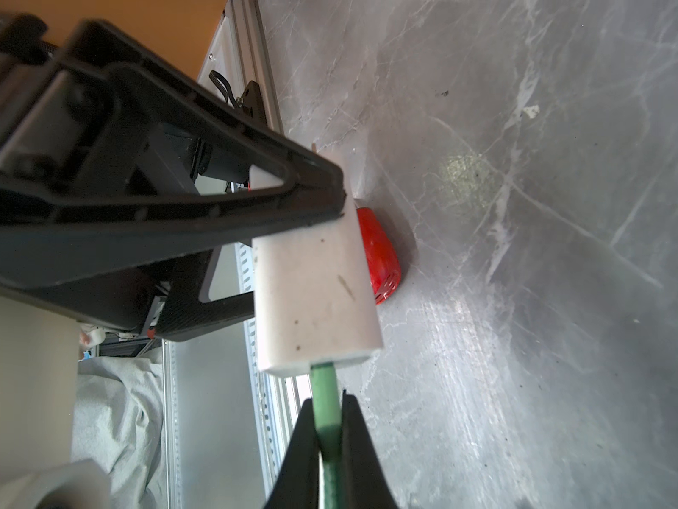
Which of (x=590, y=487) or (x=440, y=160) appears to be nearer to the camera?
(x=590, y=487)

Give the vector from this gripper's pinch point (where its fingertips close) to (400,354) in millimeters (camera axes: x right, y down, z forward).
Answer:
(44, 16, 104)

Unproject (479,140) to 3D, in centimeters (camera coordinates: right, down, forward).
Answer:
(8.1, -6.2, 16.7)

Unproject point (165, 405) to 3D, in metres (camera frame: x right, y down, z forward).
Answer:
(-0.388, 0.313, 0.631)

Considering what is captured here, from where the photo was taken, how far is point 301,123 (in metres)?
0.296

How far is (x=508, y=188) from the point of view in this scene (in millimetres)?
155

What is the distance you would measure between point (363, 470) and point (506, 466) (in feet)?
0.431

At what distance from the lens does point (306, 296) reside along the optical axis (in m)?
0.069

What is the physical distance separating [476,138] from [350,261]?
0.456ft

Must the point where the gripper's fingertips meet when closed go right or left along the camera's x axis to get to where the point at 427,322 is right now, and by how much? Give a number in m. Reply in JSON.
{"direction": "right", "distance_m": 0.059}

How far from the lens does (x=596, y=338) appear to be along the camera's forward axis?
12.9 centimetres

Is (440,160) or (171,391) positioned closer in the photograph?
(440,160)

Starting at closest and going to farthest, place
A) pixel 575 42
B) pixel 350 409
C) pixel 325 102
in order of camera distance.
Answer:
pixel 350 409 < pixel 575 42 < pixel 325 102

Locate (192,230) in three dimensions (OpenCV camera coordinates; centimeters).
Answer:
(-3.4, -0.5, 6.4)

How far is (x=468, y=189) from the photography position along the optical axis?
17.0 centimetres

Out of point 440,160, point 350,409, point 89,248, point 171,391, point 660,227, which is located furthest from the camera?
point 171,391

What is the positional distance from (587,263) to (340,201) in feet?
0.411

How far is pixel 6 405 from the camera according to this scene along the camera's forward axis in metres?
0.075

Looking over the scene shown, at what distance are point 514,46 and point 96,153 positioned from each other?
196mm

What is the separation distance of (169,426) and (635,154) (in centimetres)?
77.2

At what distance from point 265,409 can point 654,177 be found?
1.161 ft

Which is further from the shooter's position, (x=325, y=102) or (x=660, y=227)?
(x=325, y=102)

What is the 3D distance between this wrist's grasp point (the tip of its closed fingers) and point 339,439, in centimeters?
2.0

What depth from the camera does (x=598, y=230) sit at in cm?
12.9

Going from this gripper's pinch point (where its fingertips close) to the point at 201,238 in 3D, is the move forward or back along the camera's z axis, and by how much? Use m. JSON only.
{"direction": "back", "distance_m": 0.030}

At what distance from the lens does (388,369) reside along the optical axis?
0.677ft

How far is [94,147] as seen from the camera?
6.9 cm
